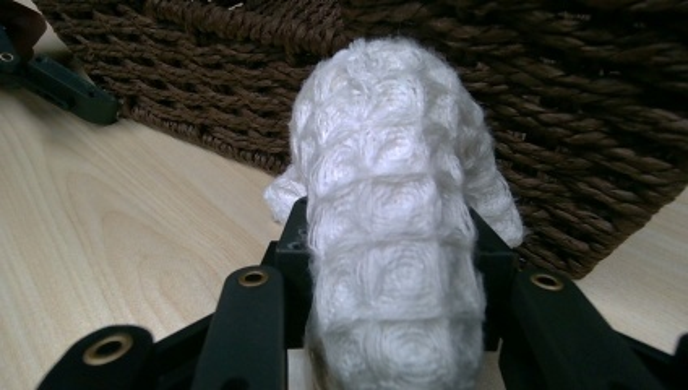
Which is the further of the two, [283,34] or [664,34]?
[283,34]

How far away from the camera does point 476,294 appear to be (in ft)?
0.214

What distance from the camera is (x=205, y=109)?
16.3 cm

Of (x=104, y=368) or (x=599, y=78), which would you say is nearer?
(x=104, y=368)

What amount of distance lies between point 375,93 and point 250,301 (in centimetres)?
4.7

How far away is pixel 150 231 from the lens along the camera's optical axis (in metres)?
0.156

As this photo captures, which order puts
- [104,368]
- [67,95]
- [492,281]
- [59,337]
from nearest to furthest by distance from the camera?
[104,368] < [492,281] < [59,337] < [67,95]

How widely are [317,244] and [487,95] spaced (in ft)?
0.153

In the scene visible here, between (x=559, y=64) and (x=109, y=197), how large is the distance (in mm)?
190

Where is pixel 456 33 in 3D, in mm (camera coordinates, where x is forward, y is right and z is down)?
(79, 25, -36)

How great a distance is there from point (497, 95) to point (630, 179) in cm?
3.9

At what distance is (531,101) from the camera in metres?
0.084

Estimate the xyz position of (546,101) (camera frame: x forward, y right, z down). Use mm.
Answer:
(82, 47, -22)

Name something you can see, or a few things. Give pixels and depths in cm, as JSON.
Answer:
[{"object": "basket wall", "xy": [586, 122], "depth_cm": 8.0}, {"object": "table", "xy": [122, 213], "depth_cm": 16.4}, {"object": "cloth", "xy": [398, 213], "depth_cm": 6.4}]

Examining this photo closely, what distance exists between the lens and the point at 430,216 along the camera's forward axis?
63 millimetres

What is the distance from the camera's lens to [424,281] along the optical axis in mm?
59

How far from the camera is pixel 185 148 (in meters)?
0.189

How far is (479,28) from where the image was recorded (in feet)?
0.251
